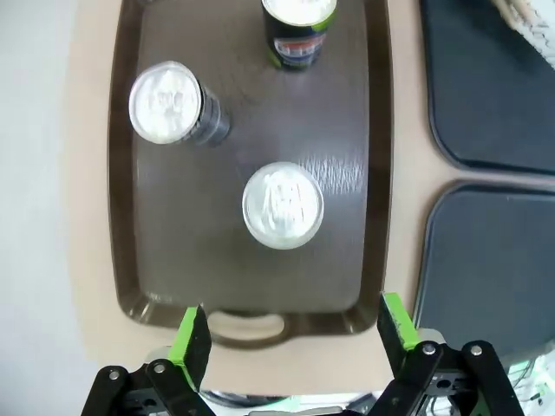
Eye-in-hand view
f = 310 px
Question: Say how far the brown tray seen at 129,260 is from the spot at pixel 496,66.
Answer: Somewhere around 491 millimeters.

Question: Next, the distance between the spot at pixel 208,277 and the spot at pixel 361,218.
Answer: 174 millimeters or so.

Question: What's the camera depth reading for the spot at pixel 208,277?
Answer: Looks like 332 millimeters.

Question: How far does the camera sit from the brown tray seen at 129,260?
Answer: 322 millimeters from the camera.

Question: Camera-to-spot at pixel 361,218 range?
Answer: It's 318 millimeters away.

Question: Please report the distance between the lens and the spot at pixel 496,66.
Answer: That's 286 millimeters.

